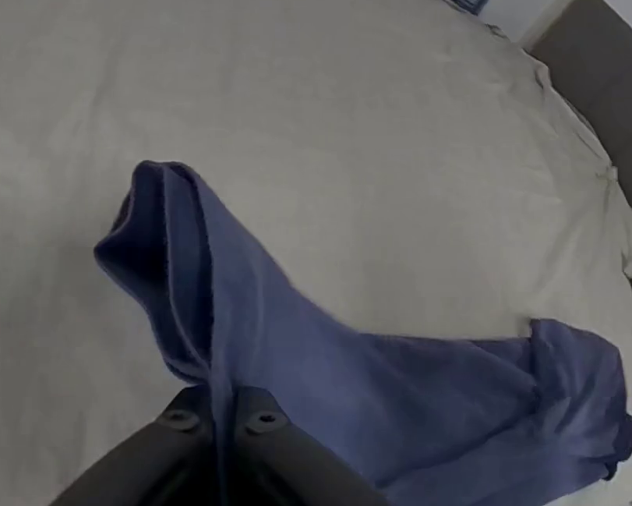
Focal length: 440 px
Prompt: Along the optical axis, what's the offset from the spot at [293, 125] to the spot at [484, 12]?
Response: Roughly 73.8cm.

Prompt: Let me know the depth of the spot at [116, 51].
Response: Roughly 34.7cm.

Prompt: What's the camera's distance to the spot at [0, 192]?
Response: Roughly 23.8cm.

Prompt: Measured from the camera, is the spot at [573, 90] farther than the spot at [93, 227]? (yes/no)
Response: Yes.

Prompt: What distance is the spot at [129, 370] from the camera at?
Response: Roughly 24.3cm.

